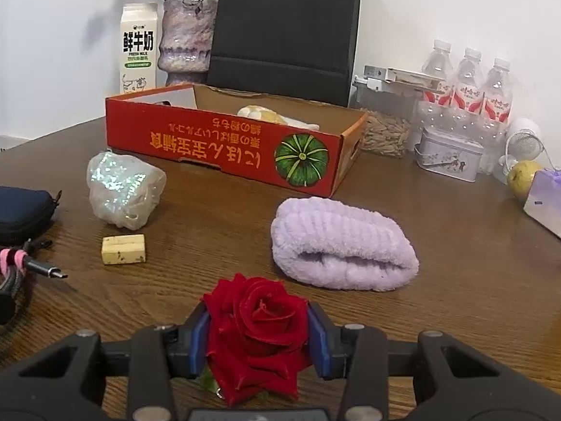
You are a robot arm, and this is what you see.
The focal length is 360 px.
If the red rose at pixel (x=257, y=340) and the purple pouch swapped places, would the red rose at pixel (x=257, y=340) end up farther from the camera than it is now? yes
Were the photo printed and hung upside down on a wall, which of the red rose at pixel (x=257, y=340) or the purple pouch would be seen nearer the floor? the purple pouch
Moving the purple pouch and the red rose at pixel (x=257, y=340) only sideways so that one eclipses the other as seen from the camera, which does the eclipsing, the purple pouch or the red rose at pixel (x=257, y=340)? the red rose
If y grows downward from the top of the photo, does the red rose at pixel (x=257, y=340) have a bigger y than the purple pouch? yes
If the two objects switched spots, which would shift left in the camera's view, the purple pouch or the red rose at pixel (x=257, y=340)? the purple pouch
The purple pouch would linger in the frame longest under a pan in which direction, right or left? right
